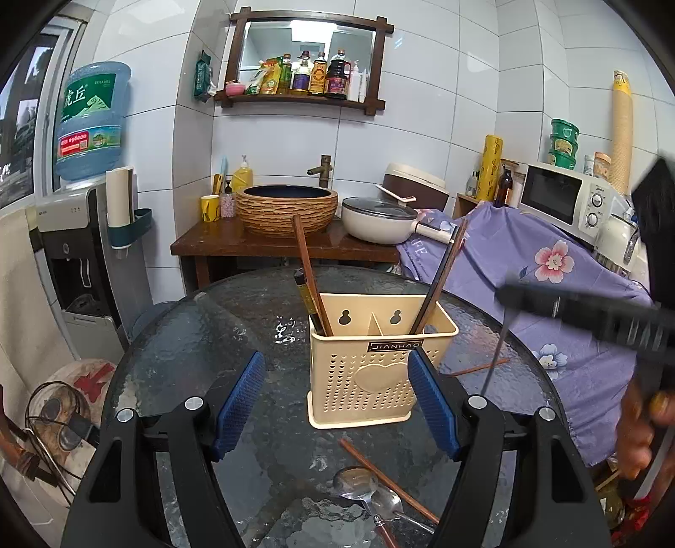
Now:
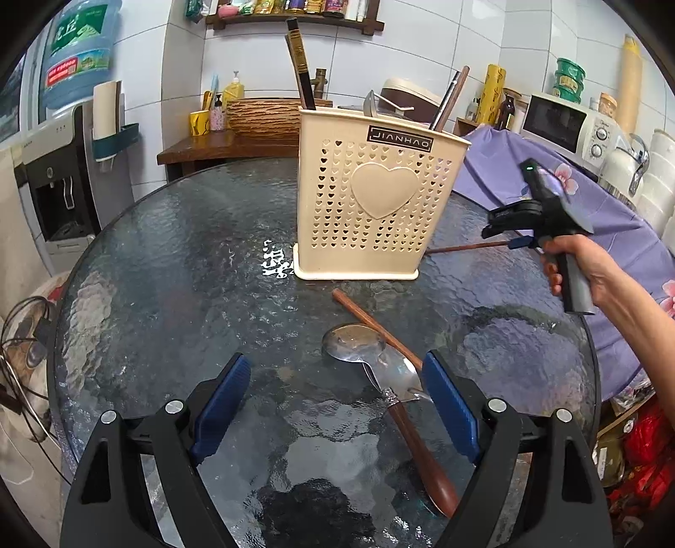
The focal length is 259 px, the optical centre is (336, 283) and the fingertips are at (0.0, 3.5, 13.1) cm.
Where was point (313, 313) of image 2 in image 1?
[324, 456]
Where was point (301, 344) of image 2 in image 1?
[315, 478]
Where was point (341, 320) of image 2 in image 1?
[345, 464]
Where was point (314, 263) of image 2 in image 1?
[325, 419]
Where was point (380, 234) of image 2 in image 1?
[378, 400]
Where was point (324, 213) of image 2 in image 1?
[333, 394]
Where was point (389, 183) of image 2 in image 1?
[384, 374]
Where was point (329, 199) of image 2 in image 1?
[336, 387]
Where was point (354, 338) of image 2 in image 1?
[355, 477]
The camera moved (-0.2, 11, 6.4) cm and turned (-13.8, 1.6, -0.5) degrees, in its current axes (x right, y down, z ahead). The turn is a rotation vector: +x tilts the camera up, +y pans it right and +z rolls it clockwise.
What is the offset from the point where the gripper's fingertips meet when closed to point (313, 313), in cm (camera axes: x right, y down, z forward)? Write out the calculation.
In image 1: (324, 456)
Lens distortion: too large to triangulate
Depth ≈ 22.4 cm
Right of the camera = (x - centre x) * depth / focal length = (313 - 336) * 22.4 / 259 = -2.0 cm
Down from the camera = (y - centre y) * depth / focal length = (313 - 283) * 22.4 / 259 = 2.6 cm
From the fingertips = (right, down, depth) - fingertips = (-2.0, 2.6, 22.4) - (0.0, 3.5, 13.1) = (-2.0, -0.9, 9.3) cm
Would the fingertips close on that exact spot? no
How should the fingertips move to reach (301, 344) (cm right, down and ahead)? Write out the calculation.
In image 1: (315, 478)
Lens distortion: too large to triangulate
Depth ≈ 19.9 cm
Right of the camera ≈ -2.8 cm
Down from the camera ≈ 4.8 cm
From the fingertips = (right, down, depth) - fingertips = (-2.8, 4.8, 19.9) - (0.0, 3.5, 13.1) = (-2.8, 1.3, 6.8) cm
Would the fingertips close on that exact spot? no
